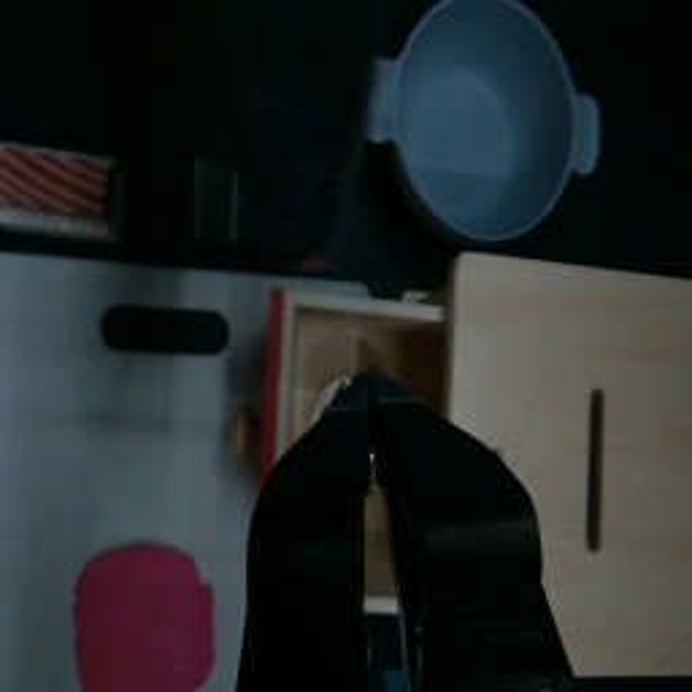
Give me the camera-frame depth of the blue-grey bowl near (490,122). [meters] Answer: 0.315 m
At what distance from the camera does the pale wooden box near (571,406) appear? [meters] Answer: 0.206 m
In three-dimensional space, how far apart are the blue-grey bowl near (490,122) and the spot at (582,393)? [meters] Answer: 0.179 m
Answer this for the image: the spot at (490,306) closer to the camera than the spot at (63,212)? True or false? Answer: true
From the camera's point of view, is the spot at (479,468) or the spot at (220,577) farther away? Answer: the spot at (220,577)
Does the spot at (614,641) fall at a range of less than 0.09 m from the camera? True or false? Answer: false
